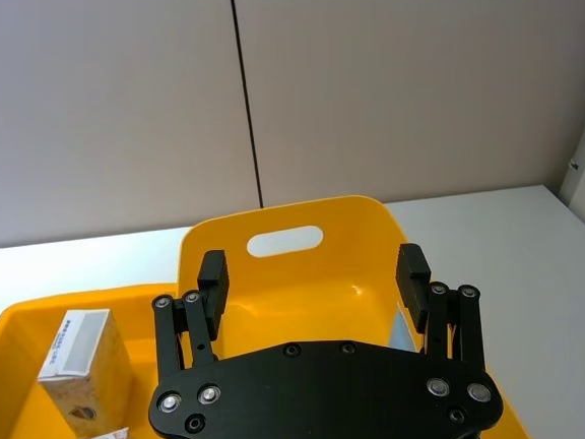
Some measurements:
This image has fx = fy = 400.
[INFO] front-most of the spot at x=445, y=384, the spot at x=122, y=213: spot at x=445, y=384
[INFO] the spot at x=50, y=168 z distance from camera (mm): 453
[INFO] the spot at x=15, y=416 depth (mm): 353
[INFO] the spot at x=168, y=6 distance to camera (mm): 353
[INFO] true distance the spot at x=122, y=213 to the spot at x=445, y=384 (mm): 478
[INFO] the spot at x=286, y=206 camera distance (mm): 387
